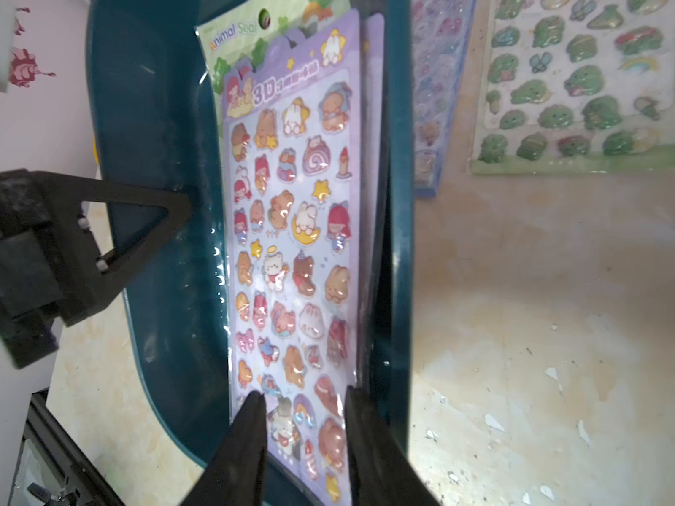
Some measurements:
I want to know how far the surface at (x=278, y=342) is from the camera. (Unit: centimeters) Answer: It's roughly 12.9 cm from the lens.
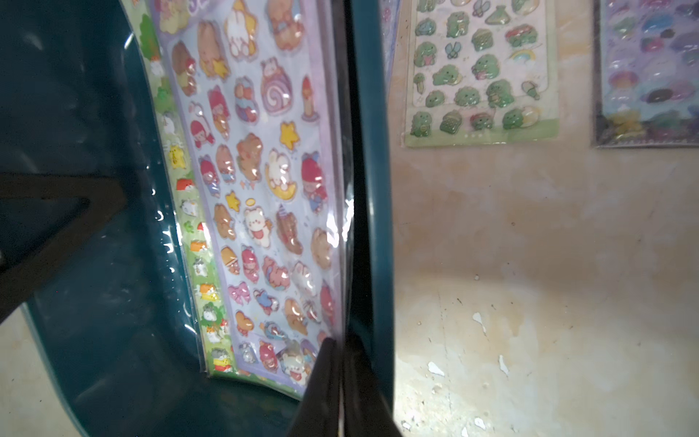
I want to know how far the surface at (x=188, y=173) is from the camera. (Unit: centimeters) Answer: It's roughly 13.5 cm from the lens.
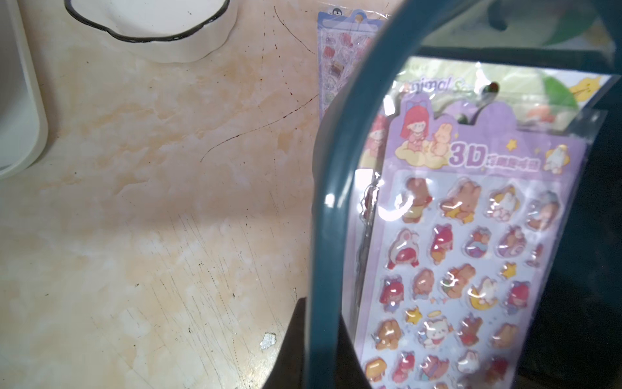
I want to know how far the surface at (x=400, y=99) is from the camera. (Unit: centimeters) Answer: It's roughly 8.0 cm from the lens.
